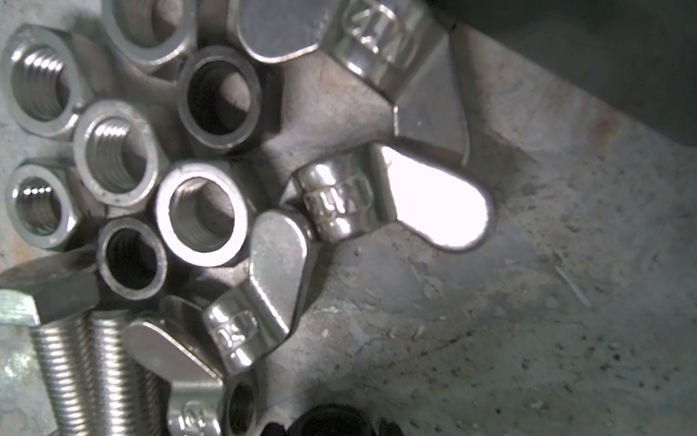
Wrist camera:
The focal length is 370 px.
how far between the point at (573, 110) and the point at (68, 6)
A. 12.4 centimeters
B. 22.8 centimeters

A

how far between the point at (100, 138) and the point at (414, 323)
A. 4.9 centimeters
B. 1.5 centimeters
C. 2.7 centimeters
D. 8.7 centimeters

D

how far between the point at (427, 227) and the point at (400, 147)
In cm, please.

1.5 centimeters

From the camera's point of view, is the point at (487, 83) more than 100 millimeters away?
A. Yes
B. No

B

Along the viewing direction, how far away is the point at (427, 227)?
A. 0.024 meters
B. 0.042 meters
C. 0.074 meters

C

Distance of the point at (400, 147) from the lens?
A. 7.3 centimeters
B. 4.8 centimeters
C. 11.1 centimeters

A

